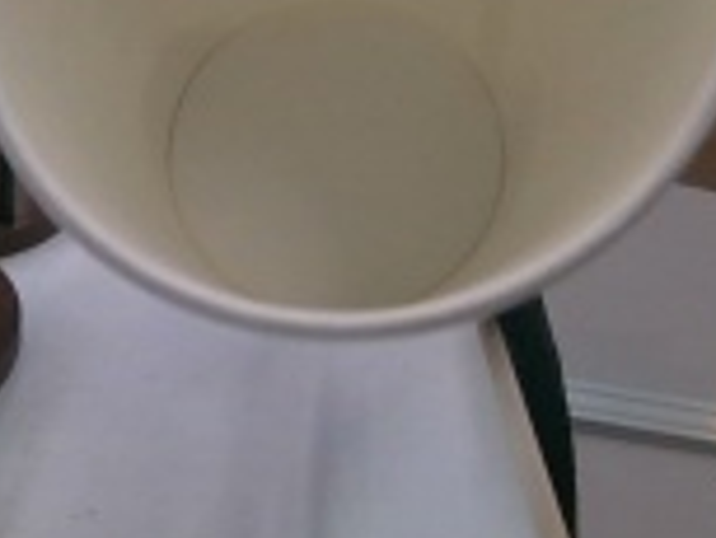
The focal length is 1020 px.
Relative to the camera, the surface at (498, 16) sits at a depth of 0.5 feet.
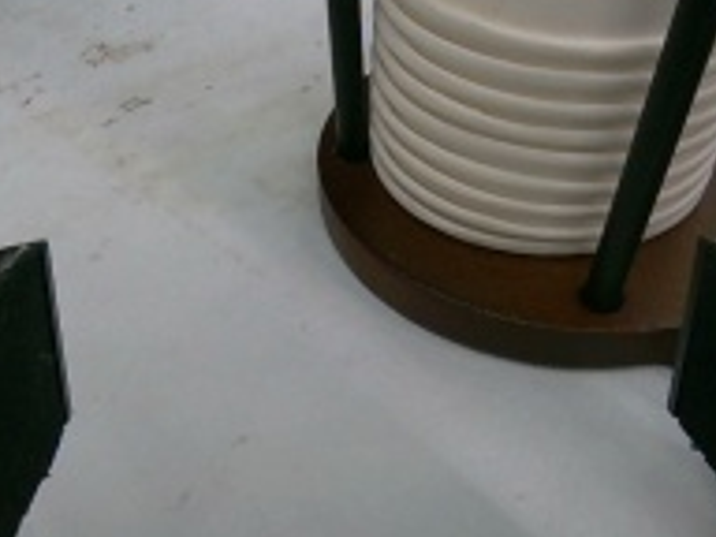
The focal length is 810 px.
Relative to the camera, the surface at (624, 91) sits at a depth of 0.4 feet.
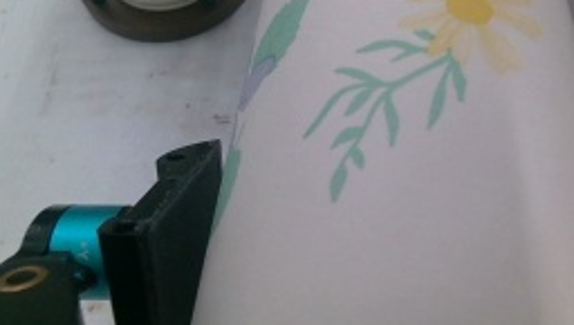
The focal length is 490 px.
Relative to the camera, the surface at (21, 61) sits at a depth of 1.0 feet.
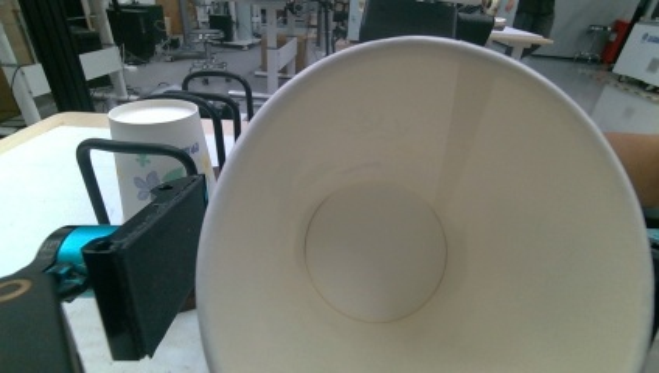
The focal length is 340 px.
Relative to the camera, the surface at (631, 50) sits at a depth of 11.0 feet.
